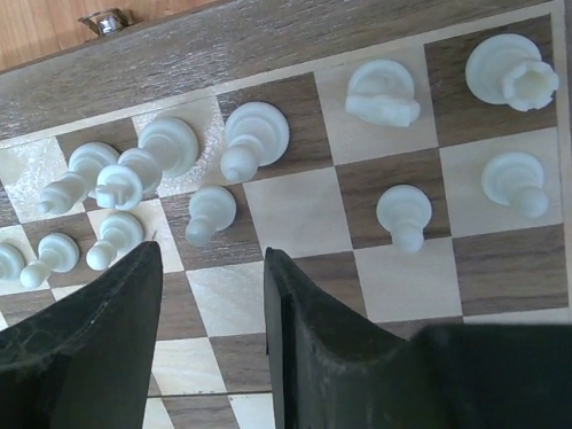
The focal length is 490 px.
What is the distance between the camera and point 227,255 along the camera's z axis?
0.174 metres

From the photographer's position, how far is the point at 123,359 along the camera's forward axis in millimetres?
96

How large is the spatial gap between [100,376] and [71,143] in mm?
108

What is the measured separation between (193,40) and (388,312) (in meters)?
0.111

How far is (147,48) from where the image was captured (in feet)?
0.481

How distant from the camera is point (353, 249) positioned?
167mm

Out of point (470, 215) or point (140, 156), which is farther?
point (470, 215)

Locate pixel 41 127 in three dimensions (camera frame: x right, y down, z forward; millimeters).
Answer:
(-85, -30, 163)

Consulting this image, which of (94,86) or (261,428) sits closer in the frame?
(94,86)

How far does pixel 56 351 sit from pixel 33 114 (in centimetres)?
12.0

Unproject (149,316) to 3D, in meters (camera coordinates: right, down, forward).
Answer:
(-0.036, 0.027, 0.128)

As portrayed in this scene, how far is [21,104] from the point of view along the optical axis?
0.160 metres

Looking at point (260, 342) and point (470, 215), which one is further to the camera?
point (260, 342)

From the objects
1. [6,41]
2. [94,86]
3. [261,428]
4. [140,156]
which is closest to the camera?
[140,156]

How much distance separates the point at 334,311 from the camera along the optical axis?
9.4 cm

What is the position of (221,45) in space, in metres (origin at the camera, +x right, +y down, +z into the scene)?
(-0.019, -0.050, 0.144)

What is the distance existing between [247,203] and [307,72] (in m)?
0.047

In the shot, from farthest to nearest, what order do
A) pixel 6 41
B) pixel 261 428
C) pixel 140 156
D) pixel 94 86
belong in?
pixel 261 428
pixel 6 41
pixel 94 86
pixel 140 156

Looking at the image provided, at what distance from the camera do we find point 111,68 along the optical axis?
0.151 meters

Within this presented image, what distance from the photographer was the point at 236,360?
19.4 cm

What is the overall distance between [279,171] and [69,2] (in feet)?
0.324

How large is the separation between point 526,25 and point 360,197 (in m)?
0.064

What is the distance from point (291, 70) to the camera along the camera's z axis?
14.4cm
